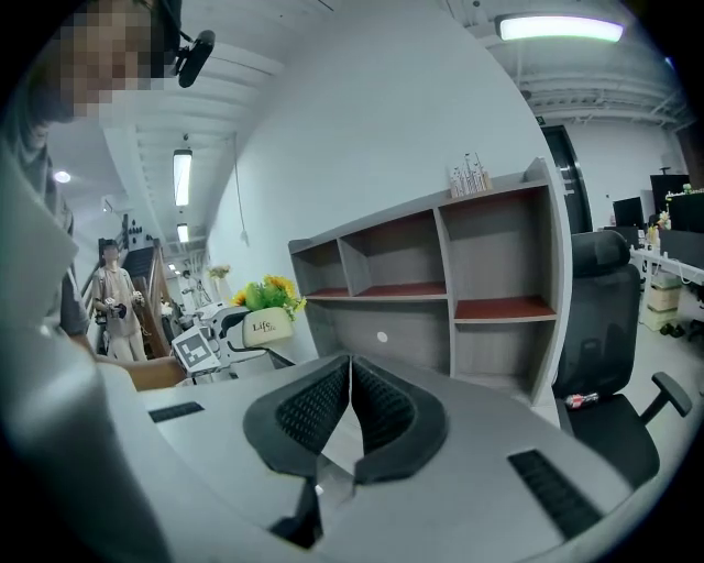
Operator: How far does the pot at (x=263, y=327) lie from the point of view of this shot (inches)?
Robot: The depth is 12.8 in.
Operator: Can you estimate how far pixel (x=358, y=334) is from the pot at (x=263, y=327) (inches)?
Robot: Roughly 19.0 in in a straight line.
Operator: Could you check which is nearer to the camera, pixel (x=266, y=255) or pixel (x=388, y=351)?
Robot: Looks like pixel (x=388, y=351).
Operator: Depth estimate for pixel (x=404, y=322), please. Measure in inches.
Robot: 22.5 in.
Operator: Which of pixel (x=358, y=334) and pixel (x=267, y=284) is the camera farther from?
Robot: Probably pixel (x=358, y=334).
